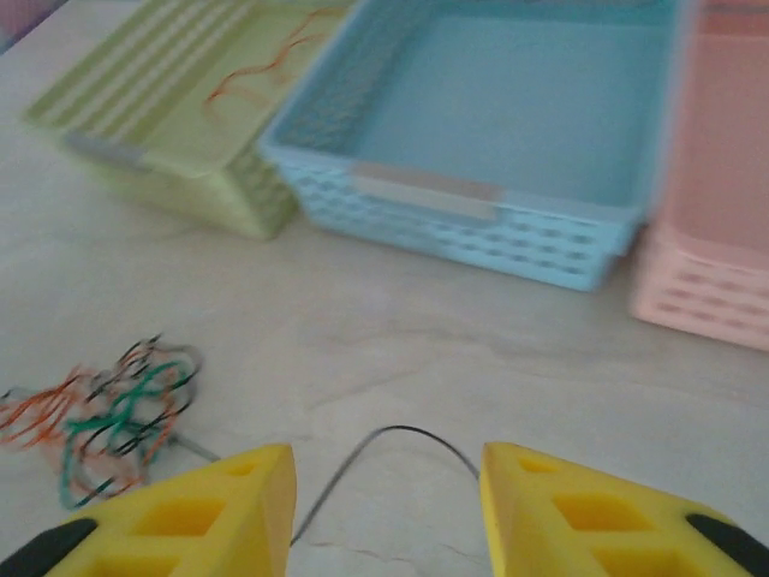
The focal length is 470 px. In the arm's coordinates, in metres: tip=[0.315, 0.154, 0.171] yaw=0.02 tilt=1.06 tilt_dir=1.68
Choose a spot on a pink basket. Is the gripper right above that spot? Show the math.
Pink basket: at (703, 267)
Where the gripper would land: (440, 548)
Offset right in the image ≈ 0.125 m
Offset up in the image ≈ 0.096 m
Image right, in the arm's axes = (cos(yaw), sin(yaw)) = (cos(0.02), sin(0.02)) = (1.000, 0.020)
Image up, in the arm's axes = (-sin(yaw), cos(yaw)) = (-0.020, 1.000)
Move = offset right × image right + offset up × image up = 0.125 × (1.000, 0.020) + 0.096 × (-0.020, 1.000) = (0.123, 0.099) m
Goal = tip + move = (0.315, 0.154) + (0.123, 0.099) = (0.438, 0.253) m
Length of the move = √(0.123² + 0.099²) = 0.158 m
Lined up (within 0.02 m)? 0.158 ≥ 0.02, so no
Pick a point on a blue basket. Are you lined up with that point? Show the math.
Blue basket: at (484, 132)
Where the gripper would land: (440, 548)
Offset right in the image ≈ 0.058 m
Offset up in the image ≈ 0.275 m
Image right, in the arm's axes = (cos(yaw), sin(yaw)) = (cos(0.02), sin(0.02)) = (1.000, 0.020)
Image up, in the arm's axes = (-sin(yaw), cos(yaw)) = (-0.020, 1.000)
Move = offset right × image right + offset up × image up = 0.058 × (1.000, 0.020) + 0.275 × (-0.020, 1.000) = (0.053, 0.276) m
Goal = tip + move = (0.315, 0.154) + (0.053, 0.276) = (0.368, 0.430) m
Length of the move = √(0.053² + 0.276²) = 0.281 m
Lined up (within 0.02 m)? 0.281 ≥ 0.02, so no
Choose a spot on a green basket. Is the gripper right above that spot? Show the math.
Green basket: at (145, 108)
Where the gripper would land: (440, 548)
Offset right in the image ≈ -0.238 m
Offset up in the image ≈ 0.358 m
Image right, in the arm's axes = (cos(yaw), sin(yaw)) = (cos(0.02), sin(0.02)) = (1.000, 0.020)
Image up, in the arm's axes = (-sin(yaw), cos(yaw)) = (-0.020, 1.000)
Move = offset right × image right + offset up × image up = -0.238 × (1.000, 0.020) + 0.358 × (-0.020, 1.000) = (-0.245, 0.353) m
Goal = tip + move = (0.315, 0.154) + (-0.245, 0.353) = (0.070, 0.507) m
Length of the move = √((-0.245)² + 0.353²) = 0.430 m
Lined up (within 0.02 m)? 0.430 ≥ 0.02, so no
